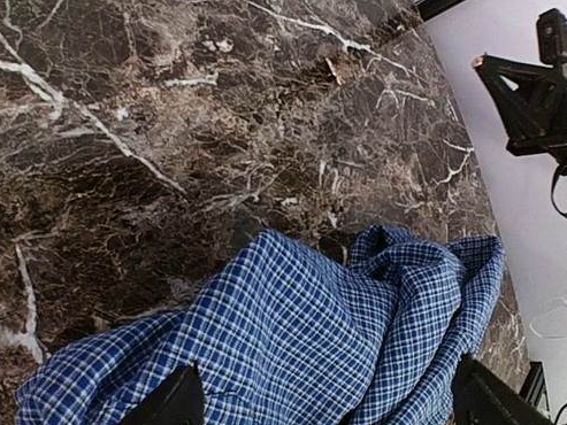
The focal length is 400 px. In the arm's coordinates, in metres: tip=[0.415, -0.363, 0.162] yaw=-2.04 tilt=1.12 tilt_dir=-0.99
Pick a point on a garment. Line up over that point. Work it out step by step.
Garment: at (300, 340)
Where the gripper would land: (194, 377)
Error right in the picture ≈ 0.064 m
Error up in the picture ≈ 0.020 m
Picture right, in the arm's axes = (cos(yaw), sin(yaw)) = (cos(-2.04), sin(-2.04)) = (-0.452, -0.892)
Picture up, in the arm's axes = (-sin(yaw), cos(yaw)) = (0.892, -0.452)
Move = error right × picture right + error up × picture up = 0.064 × (-0.452, -0.892) + 0.020 × (0.892, -0.452) = (-0.011, -0.066) m
Goal = tip + move = (0.415, -0.363) + (-0.011, -0.066) = (0.404, -0.429) m
Distance to move = √((-0.011)² + (-0.066)²) = 0.067 m
Lined up before moving (within 0.02 m)? 0.067 ≥ 0.02, so no
